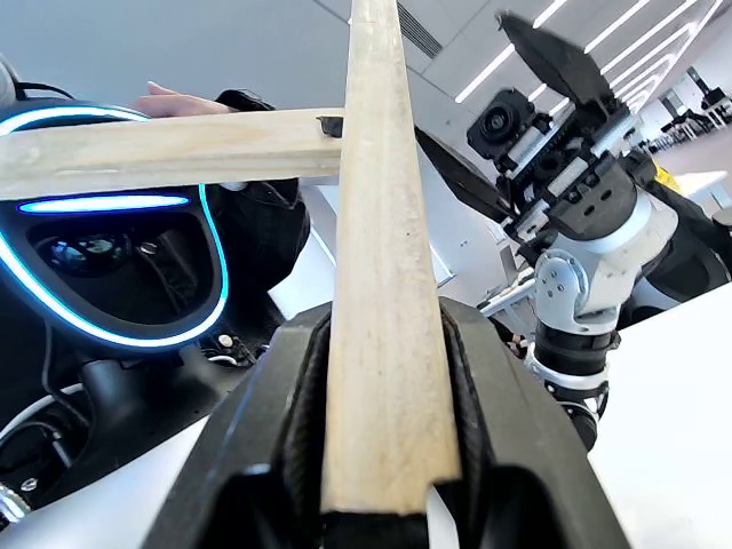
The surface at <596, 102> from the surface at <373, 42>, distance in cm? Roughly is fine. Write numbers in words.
twelve centimetres
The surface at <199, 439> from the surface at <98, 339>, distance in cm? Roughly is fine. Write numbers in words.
fourteen centimetres
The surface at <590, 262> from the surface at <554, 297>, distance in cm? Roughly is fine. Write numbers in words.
four centimetres
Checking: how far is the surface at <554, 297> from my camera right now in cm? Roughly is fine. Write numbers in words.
twenty-eight centimetres
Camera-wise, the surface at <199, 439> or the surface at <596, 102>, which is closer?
the surface at <199, 439>
